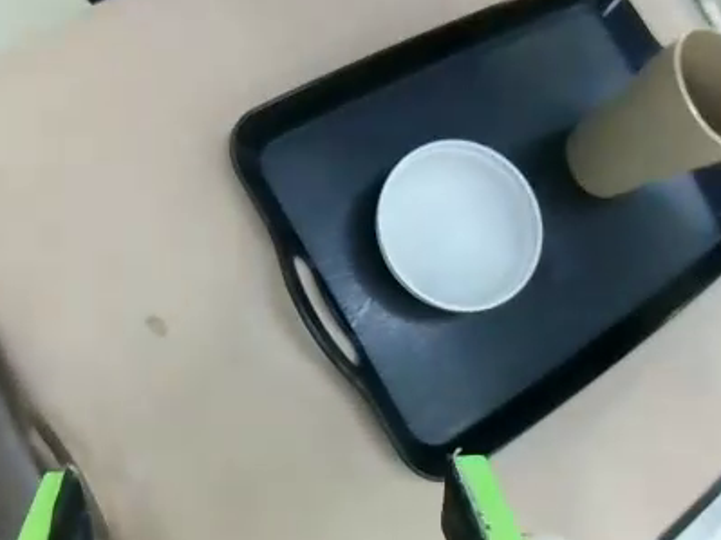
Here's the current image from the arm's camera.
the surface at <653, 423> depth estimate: 500 mm.
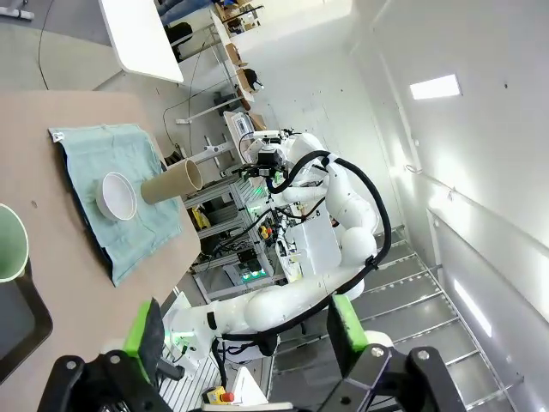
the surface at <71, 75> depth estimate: 1751 mm.
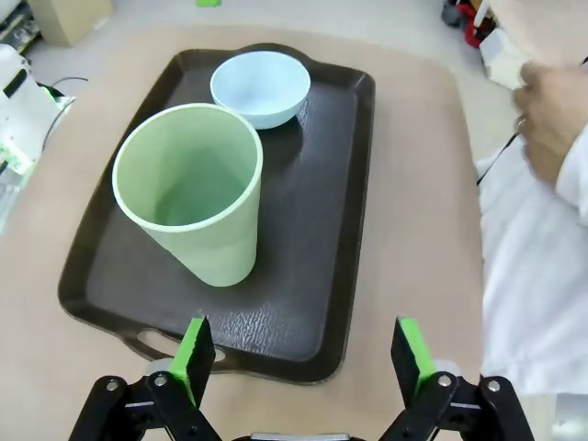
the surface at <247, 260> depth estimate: 274 mm.
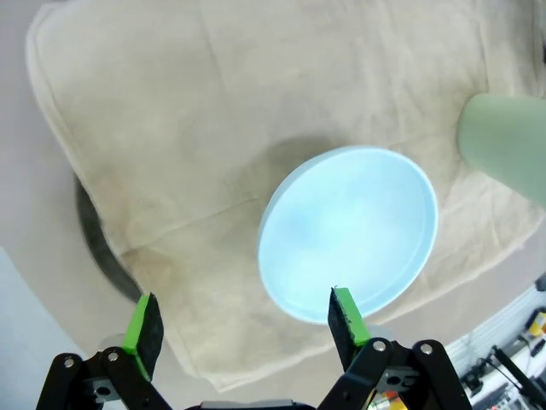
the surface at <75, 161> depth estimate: 151 mm.
